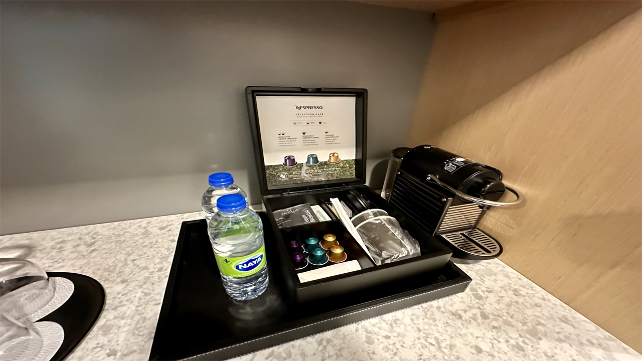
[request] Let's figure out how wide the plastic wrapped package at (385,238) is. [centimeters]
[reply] The plastic wrapped package at (385,238): about 7.4 cm.
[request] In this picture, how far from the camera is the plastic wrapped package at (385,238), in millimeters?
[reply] Somewhere near 461 mm.
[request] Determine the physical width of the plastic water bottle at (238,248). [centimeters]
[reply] I'd estimate 7.0 cm.
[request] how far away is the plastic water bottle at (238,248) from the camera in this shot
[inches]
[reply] It's roughly 15.9 in from the lens.
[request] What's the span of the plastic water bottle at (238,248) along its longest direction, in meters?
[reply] Around 0.150 m, longest side.
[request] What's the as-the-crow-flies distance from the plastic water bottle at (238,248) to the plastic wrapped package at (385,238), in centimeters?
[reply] Straight line: 23.0 cm.
